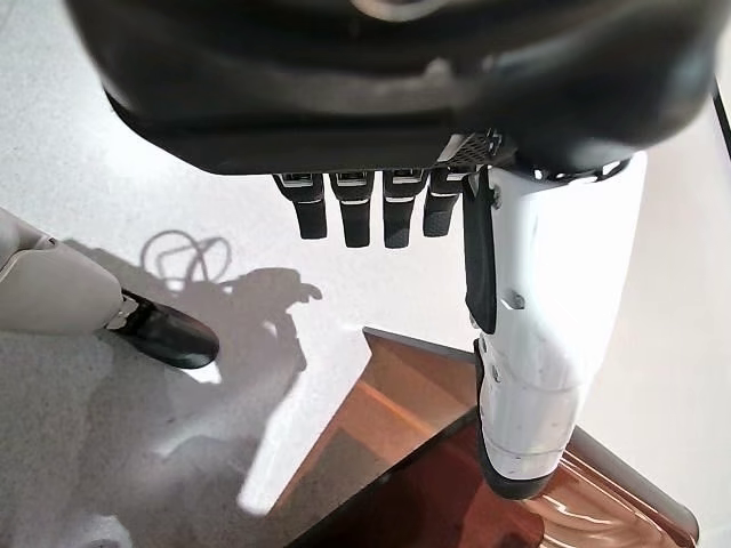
Operator: I'd like the distance from the camera to point (692, 225). Use millimeters.
Robot: About 988 mm.
Operator: I want to know how far point (705, 393) is from the camera. Use millimeters.
Robot: About 909 mm.
Operator: does point (217, 516) sit further than 300 mm away from the lens
Yes or no?
Robot: Yes.
